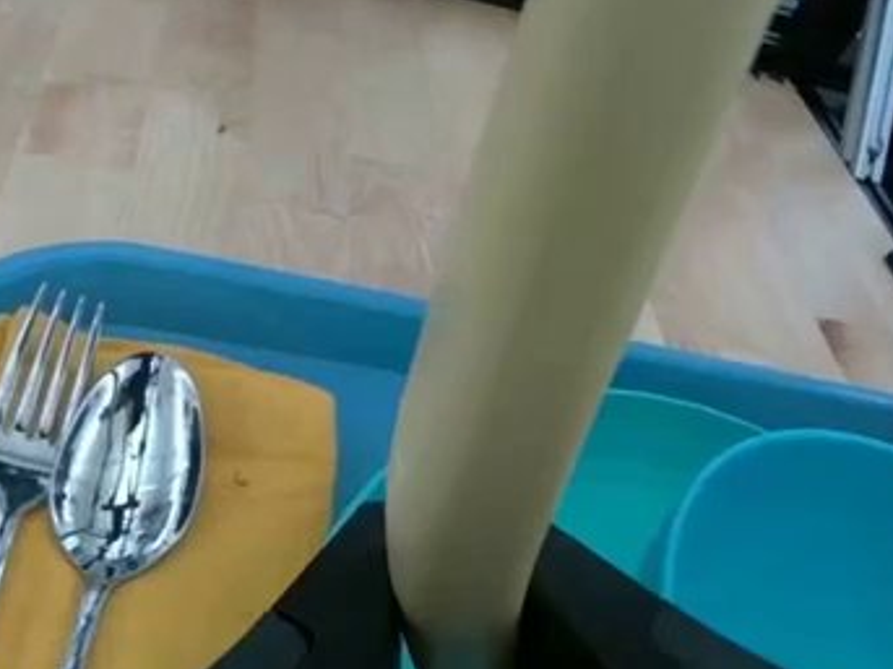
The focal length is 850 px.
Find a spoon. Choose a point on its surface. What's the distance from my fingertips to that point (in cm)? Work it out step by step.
Where the fingertips would meet: at (431, 527), depth ≈ 11.0 cm
Spoon: at (128, 462), depth ≈ 23.0 cm
Ahead = object depth - fingertip depth = 23.0 - 11.0 = 12.0 cm
Right of the fingertips ≈ -7.1 cm
Down from the fingertips ≈ 0.3 cm
Total distance = √(ahead² + right² + down²) = √(12.0² + (-7.1)² + 0.3²) = 13.9 cm
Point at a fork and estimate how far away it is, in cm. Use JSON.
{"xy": [19, 438], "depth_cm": 23.8}
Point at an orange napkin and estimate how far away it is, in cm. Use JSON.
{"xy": [186, 607], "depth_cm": 22.7}
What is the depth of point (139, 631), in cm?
22.0
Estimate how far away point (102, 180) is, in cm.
33.6
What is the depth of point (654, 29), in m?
0.054
